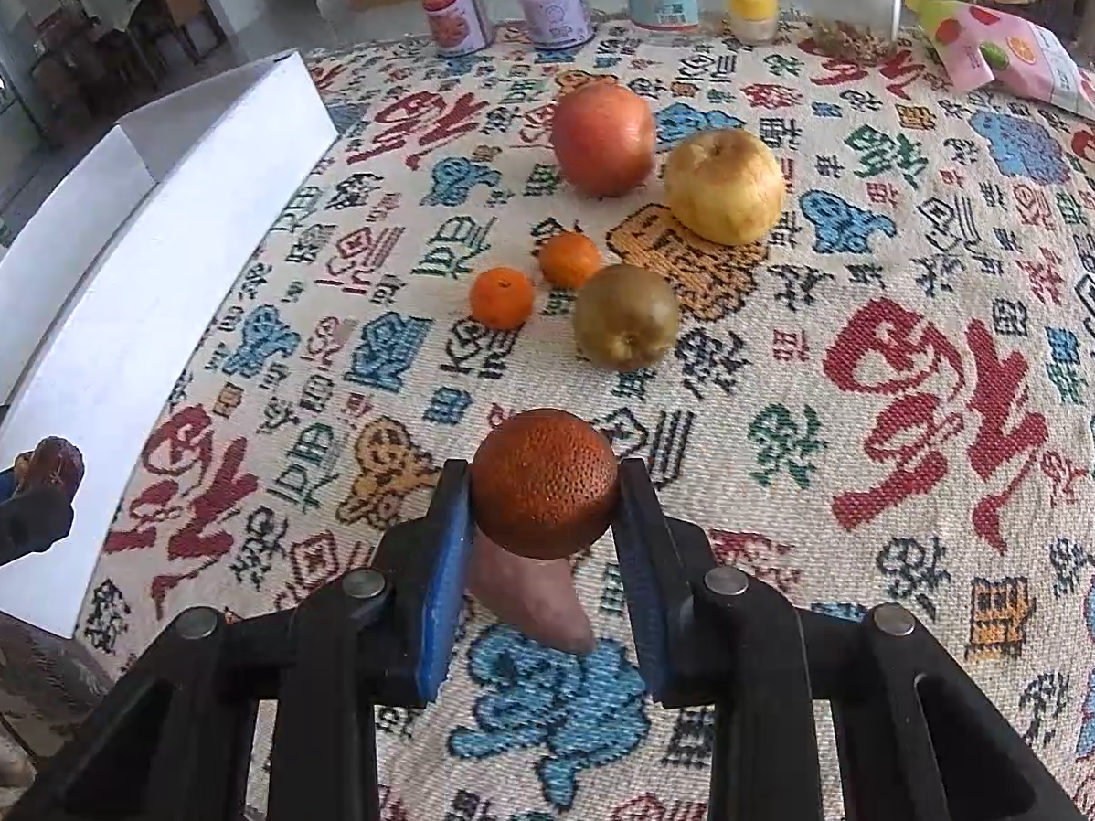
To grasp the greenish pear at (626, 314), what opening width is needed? I'd estimate 4.7 cm.
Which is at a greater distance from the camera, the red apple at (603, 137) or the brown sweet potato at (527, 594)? The red apple is farther.
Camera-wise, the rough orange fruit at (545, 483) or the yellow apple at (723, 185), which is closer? Should be the rough orange fruit.
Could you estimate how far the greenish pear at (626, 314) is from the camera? Approximately 23.5 cm.
